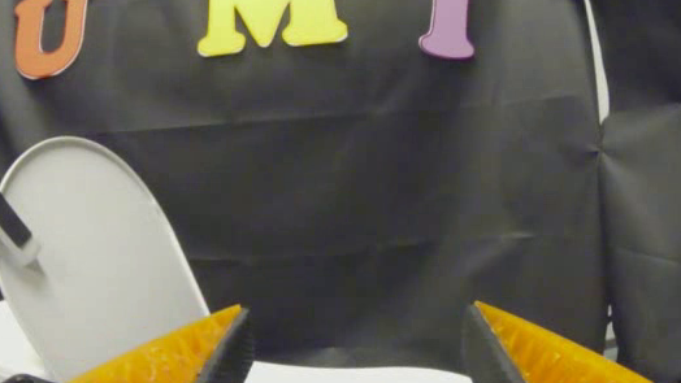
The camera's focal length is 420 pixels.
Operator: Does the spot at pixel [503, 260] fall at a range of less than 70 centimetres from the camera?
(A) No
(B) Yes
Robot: A
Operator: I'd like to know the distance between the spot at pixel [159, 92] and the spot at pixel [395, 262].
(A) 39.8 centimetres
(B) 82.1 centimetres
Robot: B
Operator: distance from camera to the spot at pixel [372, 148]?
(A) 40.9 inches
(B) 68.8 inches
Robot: A
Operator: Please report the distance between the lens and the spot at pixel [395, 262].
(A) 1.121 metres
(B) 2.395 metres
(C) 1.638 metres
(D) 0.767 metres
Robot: A
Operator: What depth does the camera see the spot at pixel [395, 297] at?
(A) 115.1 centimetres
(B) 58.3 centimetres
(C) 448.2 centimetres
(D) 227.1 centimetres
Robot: A
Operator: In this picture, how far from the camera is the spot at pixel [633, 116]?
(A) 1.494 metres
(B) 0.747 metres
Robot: B
